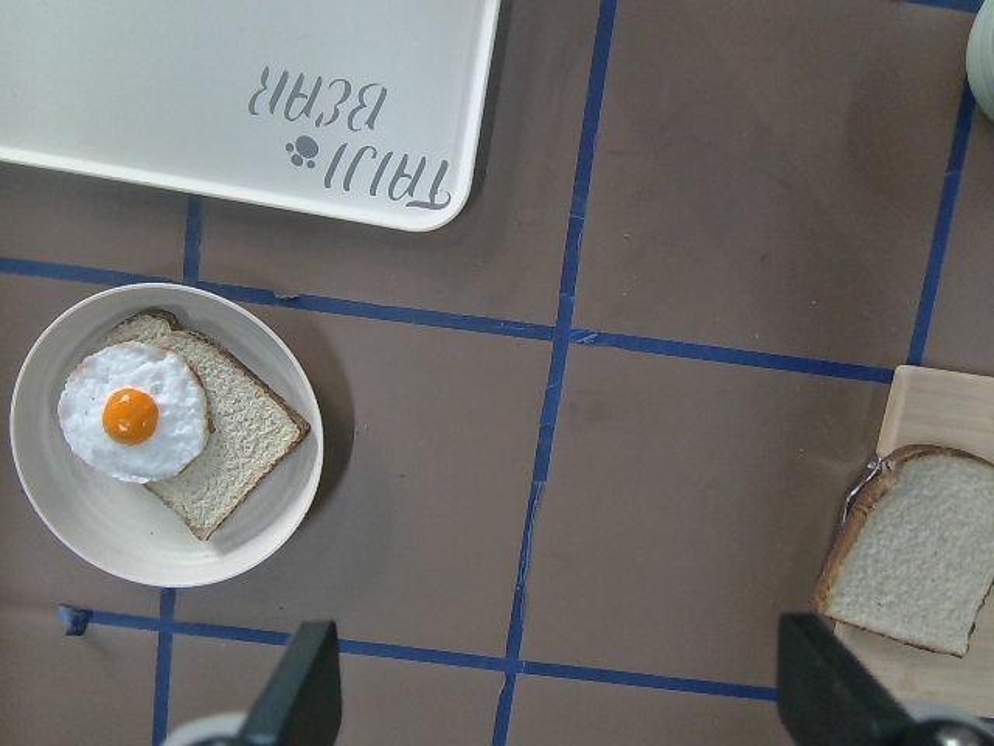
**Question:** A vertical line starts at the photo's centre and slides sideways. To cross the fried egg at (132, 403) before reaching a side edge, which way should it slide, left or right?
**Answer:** Left

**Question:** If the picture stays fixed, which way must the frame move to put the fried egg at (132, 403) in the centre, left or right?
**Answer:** Left

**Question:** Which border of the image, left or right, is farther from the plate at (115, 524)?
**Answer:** Right

